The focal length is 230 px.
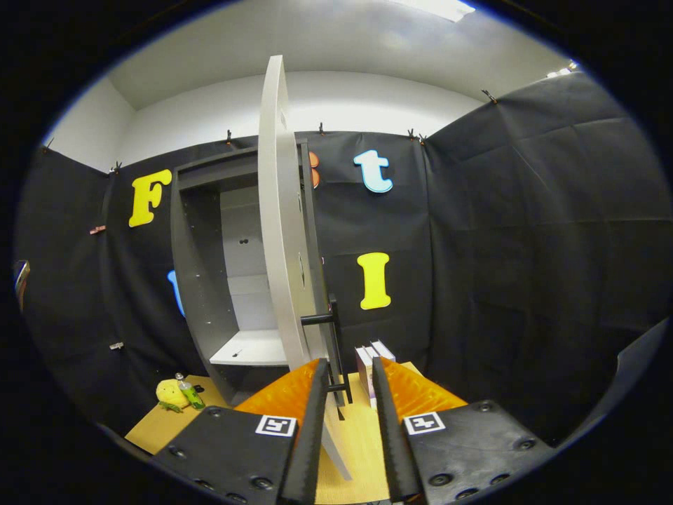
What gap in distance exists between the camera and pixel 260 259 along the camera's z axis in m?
0.811

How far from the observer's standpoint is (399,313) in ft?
3.599

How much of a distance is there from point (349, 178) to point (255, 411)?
111.6 cm

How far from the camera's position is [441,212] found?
106.3cm

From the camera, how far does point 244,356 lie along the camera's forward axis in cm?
56.7

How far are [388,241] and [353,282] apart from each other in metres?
0.279

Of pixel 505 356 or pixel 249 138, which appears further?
pixel 249 138

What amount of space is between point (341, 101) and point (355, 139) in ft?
1.247

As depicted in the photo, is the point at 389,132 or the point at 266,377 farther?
the point at 389,132

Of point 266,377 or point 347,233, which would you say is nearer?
point 266,377

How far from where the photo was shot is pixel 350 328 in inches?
42.17

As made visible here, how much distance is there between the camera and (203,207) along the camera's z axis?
658 millimetres

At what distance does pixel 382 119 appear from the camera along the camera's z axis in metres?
1.128

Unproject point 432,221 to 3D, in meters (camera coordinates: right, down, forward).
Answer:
(0.502, -0.188, 1.123)

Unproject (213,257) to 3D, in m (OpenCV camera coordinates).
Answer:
(-0.415, 0.016, 0.697)

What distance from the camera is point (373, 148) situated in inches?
42.83

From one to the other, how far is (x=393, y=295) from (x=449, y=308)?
310mm
